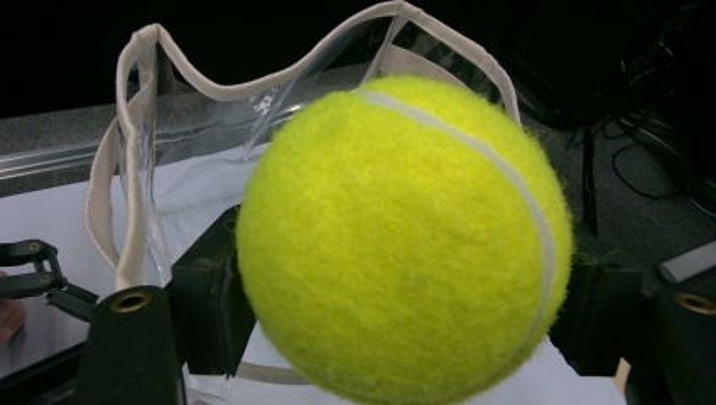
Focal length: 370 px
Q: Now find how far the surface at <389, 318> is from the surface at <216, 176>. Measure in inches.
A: Approx. 15.3 in
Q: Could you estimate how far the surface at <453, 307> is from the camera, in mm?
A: Approx. 54 mm
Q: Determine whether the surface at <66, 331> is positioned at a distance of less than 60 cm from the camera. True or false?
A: True
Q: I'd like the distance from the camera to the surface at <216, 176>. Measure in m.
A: Approx. 0.405 m
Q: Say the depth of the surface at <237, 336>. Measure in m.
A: Approx. 0.075 m
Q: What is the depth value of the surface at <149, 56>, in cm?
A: Approx. 22.7 cm
